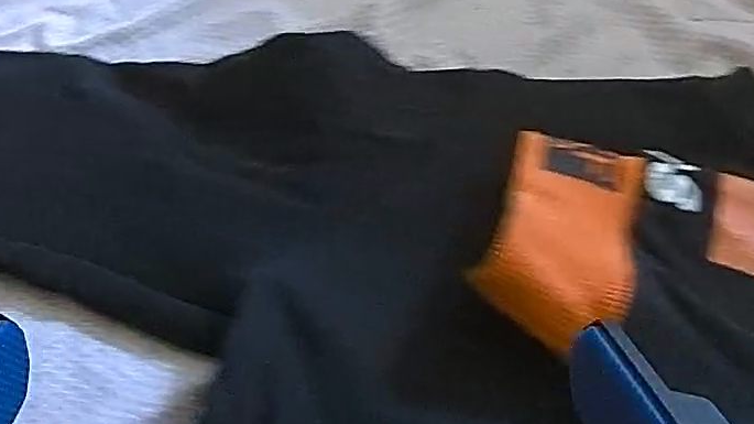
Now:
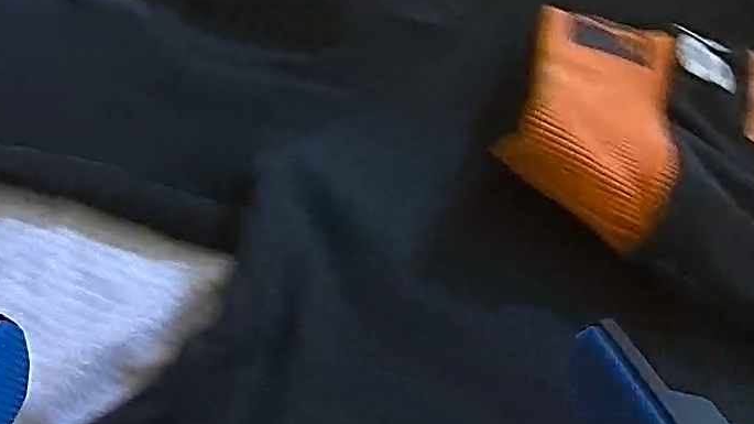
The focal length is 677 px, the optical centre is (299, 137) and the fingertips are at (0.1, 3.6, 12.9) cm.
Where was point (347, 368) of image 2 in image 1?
out of view
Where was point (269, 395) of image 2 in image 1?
out of view
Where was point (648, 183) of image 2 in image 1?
[605, 309]
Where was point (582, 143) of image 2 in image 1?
[546, 270]
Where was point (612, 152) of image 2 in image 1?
[573, 279]
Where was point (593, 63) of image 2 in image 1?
[563, 190]
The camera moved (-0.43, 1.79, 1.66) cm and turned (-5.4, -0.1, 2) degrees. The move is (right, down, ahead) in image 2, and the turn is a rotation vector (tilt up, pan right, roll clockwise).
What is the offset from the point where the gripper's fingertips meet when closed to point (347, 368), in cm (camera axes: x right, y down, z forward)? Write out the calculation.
Same point in image 1: out of view, so can't triangulate
Estimated depth ≈ 16.5 cm
Right of the camera ≈ 1.2 cm
Down from the camera ≈ 5.9 cm
From the fingertips = (right, down, depth) - fingertips = (1.2, 5.9, 16.5) - (0.1, 3.6, 12.9) = (1.1, 2.3, 3.6) cm
Would the fingertips close on that exact spot? no
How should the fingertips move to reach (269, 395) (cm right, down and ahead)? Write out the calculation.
Same point in image 1: out of view, so can't triangulate
Estimated depth ≈ 16.0 cm
Right of the camera ≈ -0.8 cm
Down from the camera ≈ 6.4 cm
From the fingertips = (right, down, depth) - fingertips = (-0.8, 6.4, 16.0) - (0.1, 3.6, 12.9) = (-0.9, 2.8, 3.1) cm
Would the fingertips close on that exact spot? no
